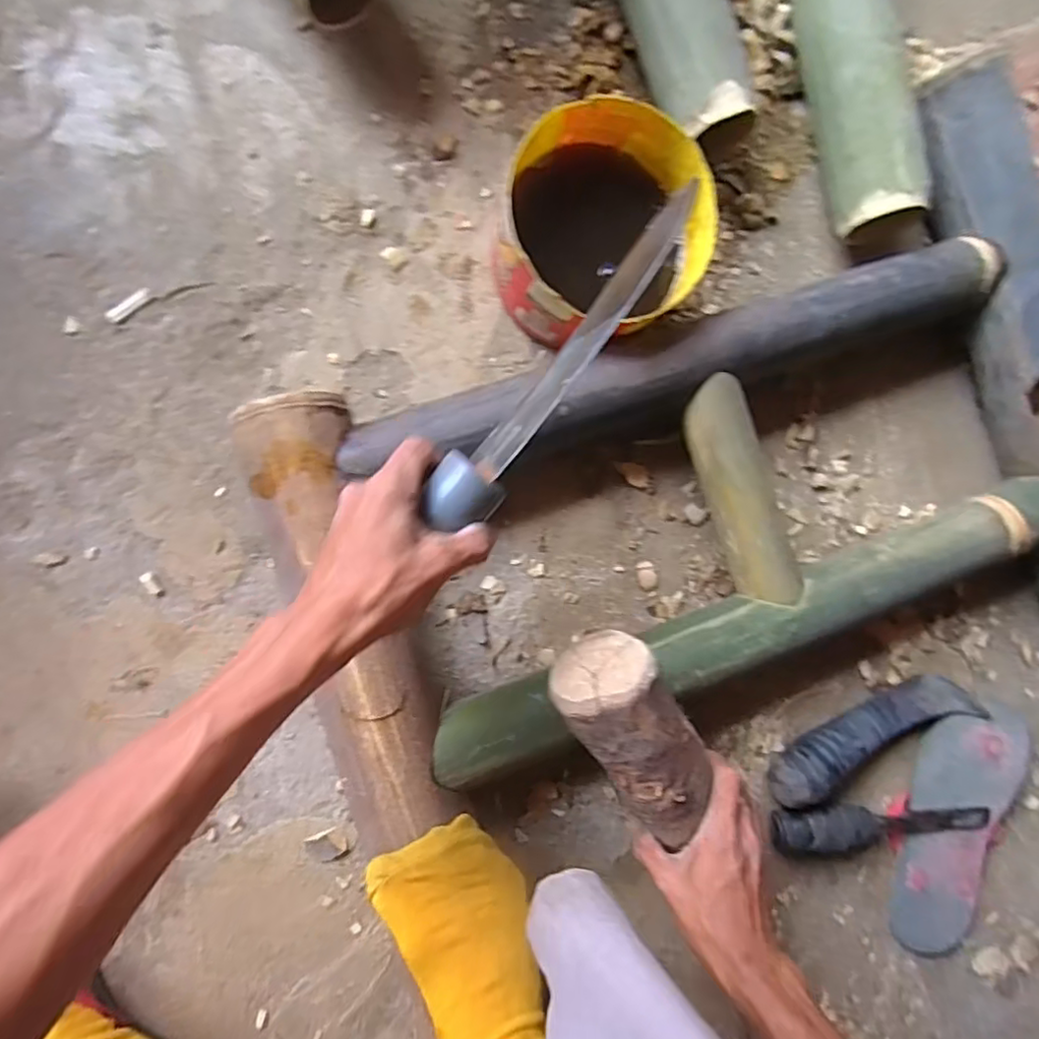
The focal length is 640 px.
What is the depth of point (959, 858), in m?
0.560
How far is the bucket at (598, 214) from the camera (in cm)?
48.7
